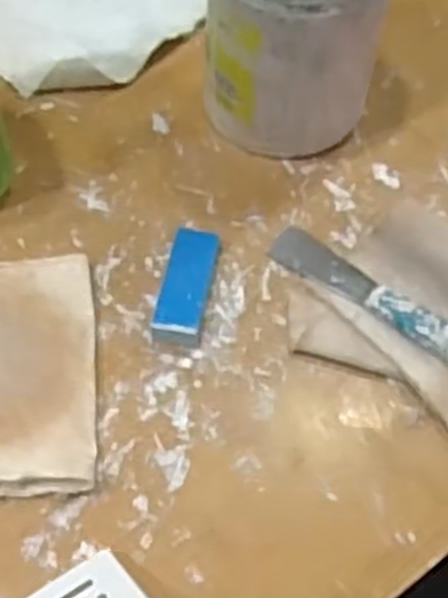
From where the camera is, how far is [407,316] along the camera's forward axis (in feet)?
1.602

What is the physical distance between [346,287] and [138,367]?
12.3 cm

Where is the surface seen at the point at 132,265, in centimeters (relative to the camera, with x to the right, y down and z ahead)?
(-5.2, -1.9, 51.4)

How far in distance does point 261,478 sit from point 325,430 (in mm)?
42

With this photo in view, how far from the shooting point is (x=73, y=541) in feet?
1.392

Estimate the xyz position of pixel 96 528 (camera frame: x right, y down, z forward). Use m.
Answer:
(-0.061, 0.111, 0.427)

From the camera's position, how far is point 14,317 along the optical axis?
480 millimetres

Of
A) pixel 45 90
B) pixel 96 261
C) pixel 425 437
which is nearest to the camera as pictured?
pixel 425 437

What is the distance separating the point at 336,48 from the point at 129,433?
23.1 cm

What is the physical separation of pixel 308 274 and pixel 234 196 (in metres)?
0.068

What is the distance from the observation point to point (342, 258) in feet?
1.704

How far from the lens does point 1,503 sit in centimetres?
43.1

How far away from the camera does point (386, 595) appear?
421mm

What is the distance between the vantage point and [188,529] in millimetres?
431

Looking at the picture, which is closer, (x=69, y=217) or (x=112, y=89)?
(x=69, y=217)

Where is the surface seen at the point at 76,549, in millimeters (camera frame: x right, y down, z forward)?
(-71, 120, 422)

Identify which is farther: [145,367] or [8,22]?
[8,22]

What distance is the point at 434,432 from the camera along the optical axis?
0.465m

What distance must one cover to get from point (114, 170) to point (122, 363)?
5.21 inches

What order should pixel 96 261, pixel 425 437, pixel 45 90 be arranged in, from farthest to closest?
pixel 45 90
pixel 96 261
pixel 425 437

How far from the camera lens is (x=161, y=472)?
446 mm

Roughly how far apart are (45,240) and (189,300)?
0.097 metres

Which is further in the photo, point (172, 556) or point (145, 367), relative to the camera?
point (145, 367)
